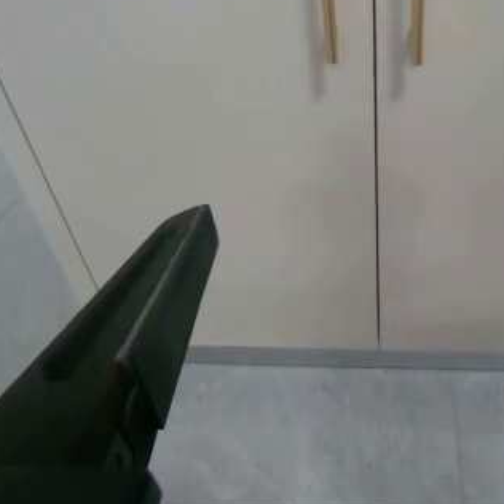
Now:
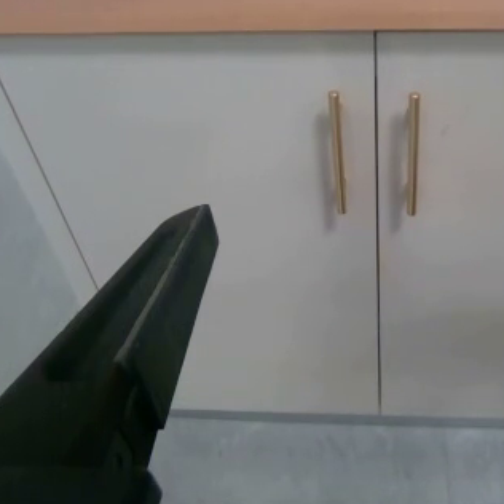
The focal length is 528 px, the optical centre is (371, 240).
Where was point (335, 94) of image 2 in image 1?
out of view
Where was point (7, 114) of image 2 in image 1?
out of view
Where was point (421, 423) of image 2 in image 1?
[425, 367]
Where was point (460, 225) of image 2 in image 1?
[473, 90]
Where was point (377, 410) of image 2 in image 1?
[376, 344]
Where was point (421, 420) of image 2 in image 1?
[425, 363]
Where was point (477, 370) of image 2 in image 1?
[490, 291]
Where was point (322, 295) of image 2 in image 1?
[312, 189]
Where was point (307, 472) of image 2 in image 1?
[296, 418]
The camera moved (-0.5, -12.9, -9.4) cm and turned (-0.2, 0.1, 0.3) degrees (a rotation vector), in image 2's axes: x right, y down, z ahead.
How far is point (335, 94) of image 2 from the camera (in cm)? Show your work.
In image 1: out of view, so can't triangulate
Depth by eye ≈ 46.8 cm
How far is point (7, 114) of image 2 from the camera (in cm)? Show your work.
In image 1: out of view, so can't triangulate
Depth by eye ≈ 52.5 cm
